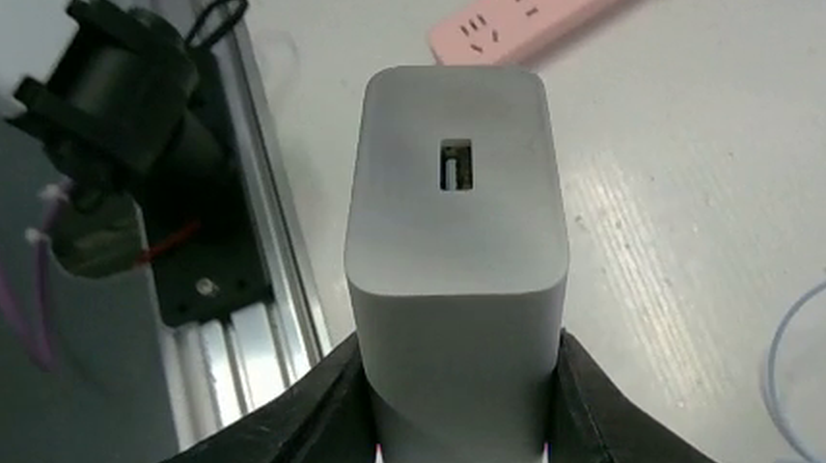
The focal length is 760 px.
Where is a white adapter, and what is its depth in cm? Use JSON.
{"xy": [456, 230], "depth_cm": 10.7}
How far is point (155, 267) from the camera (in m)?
0.479
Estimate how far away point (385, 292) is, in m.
0.100
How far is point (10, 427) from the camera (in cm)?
46.5
